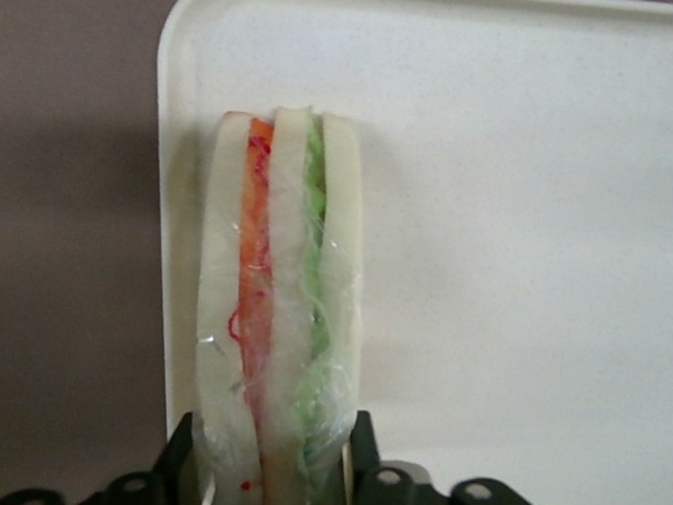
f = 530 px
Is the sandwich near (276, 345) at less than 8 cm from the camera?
no

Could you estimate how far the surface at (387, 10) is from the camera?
19.2 cm

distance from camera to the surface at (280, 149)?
15.3 cm

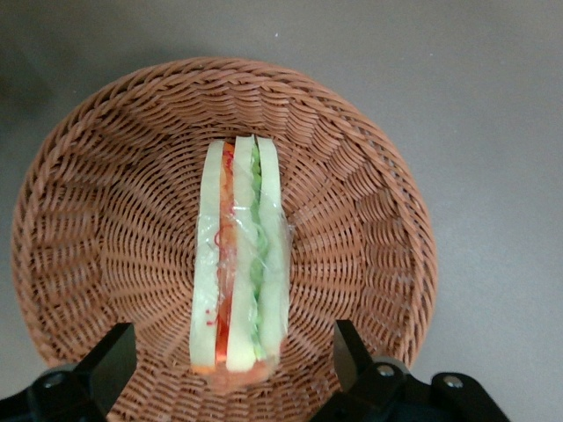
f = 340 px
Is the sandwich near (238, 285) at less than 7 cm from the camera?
no

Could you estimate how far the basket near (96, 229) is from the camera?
27.1 cm

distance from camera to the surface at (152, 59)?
26.0 cm

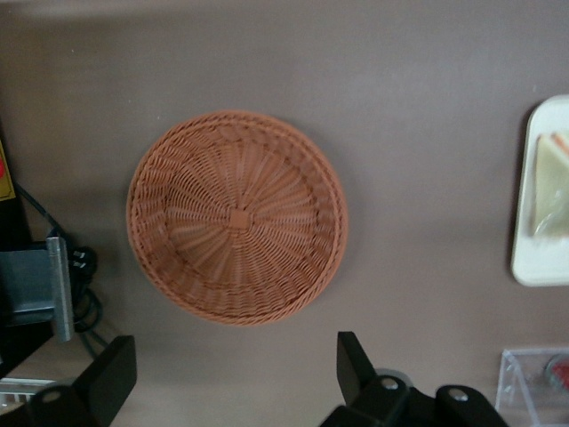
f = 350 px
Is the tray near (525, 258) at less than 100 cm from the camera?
yes

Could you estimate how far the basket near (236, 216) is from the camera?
49.8 cm

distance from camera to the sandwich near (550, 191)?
48.2 cm

